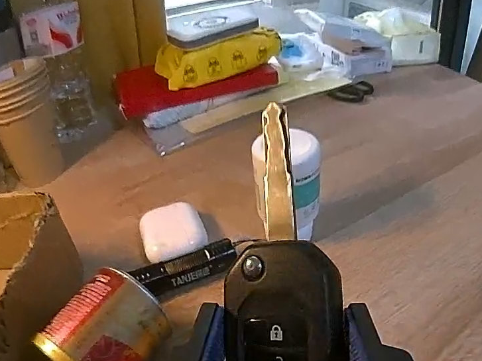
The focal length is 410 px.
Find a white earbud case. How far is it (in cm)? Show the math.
Location: (173, 229)
Opposite edges: (142, 240), (202, 221)
Span in the image = sqrt((202 - 142)^2 + (240 - 221)^2) = 63 px
Actual span ≈ 4.5 cm
Distance = focal length * actual span / span in the image = 410 * 4.5 / 63 = 29.3 cm
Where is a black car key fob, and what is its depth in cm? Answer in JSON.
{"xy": [284, 349], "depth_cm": 10.4}
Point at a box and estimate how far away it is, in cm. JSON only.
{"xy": [22, 275], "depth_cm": 18.0}
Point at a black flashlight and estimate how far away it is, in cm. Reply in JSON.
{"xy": [189, 272], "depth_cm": 25.7}
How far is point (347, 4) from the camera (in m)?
2.308
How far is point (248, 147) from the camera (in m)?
0.393
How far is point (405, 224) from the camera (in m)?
0.302
